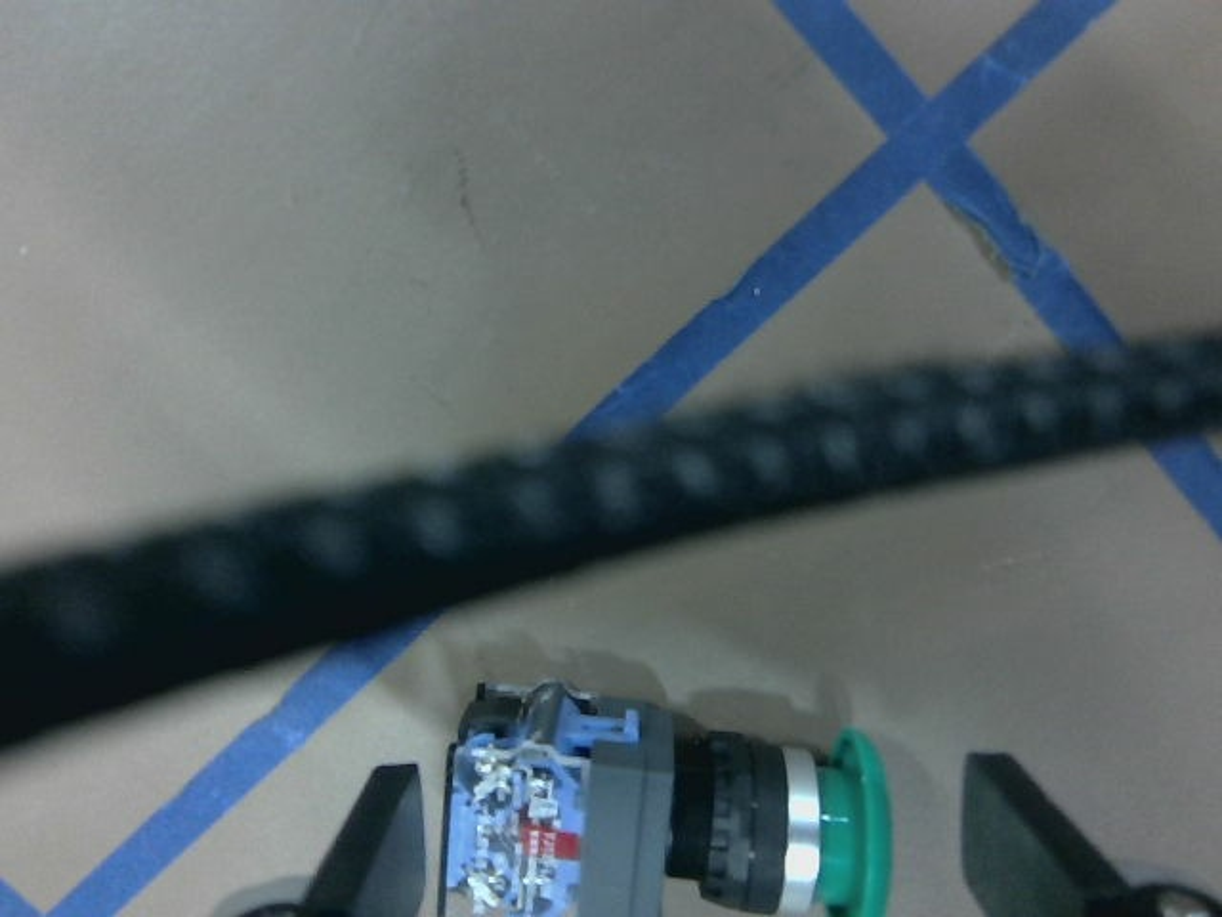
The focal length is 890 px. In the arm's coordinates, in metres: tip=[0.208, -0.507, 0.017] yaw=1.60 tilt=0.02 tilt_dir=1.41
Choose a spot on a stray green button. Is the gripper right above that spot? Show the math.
Stray green button: at (650, 841)
Spot straight below the gripper: (683, 774)
Error right in the picture ≈ -0.007 m
Error up in the picture ≈ -0.008 m
Picture right, in the arm's axes = (cos(yaw), sin(yaw)) = (cos(1.60), sin(1.60)) = (-0.029, 1.000)
Picture up, in the arm's axes = (-sin(yaw), cos(yaw)) = (-1.000, -0.029)
Move = error right × picture right + error up × picture up = -0.007 × (-0.029, 1.000) + (-0.008) × (-1.000, -0.029) = (0.008, -0.007) m
New position = tip + move = (0.208, -0.507) + (0.008, -0.007) = (0.216, -0.514) m
Length of the move = √(0.008² + (-0.007)²) = 0.011 m
Lined up (within 0.02 m)? 0.011 < 0.02, so yes
